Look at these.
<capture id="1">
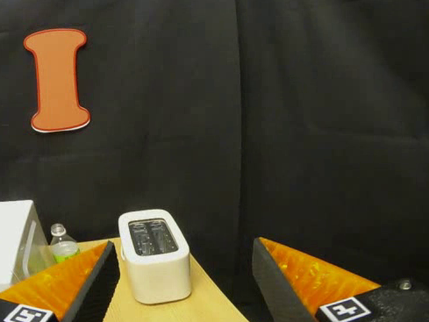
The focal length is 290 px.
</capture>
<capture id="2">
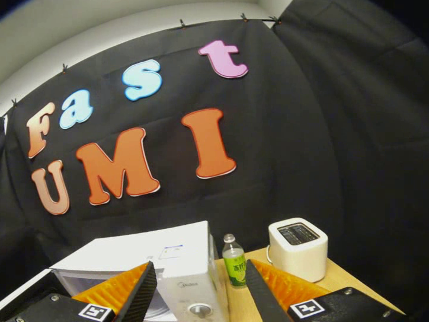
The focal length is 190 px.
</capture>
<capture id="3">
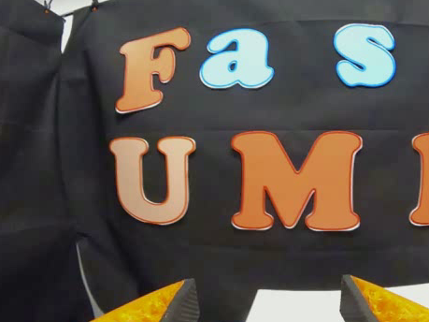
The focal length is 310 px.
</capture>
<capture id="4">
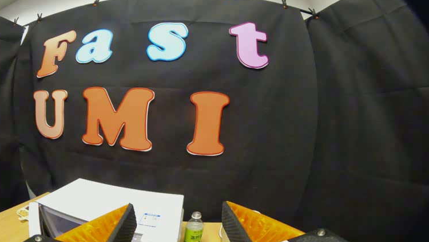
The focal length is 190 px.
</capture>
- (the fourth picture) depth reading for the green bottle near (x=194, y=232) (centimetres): 48.8
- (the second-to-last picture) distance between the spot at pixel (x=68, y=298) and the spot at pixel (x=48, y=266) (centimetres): 17.6
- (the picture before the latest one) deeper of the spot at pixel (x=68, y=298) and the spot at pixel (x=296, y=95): spot at pixel (x=68, y=298)
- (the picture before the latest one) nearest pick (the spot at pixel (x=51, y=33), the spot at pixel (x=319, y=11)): spot at pixel (x=319, y=11)
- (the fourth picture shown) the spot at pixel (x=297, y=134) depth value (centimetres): 81.0
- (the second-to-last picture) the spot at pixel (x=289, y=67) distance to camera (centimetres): 83.2
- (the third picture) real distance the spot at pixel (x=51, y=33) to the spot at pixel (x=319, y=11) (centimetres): 112.0
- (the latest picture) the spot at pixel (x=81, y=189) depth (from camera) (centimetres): 48.0
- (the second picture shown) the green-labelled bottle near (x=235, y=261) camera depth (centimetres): 43.8
